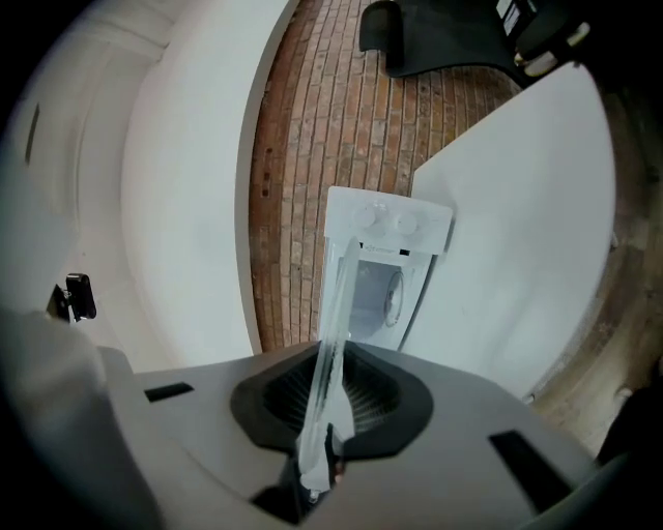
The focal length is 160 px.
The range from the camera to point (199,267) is 663 millimetres.
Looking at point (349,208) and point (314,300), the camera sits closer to point (349,208).
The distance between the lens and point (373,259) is 334 millimetres.
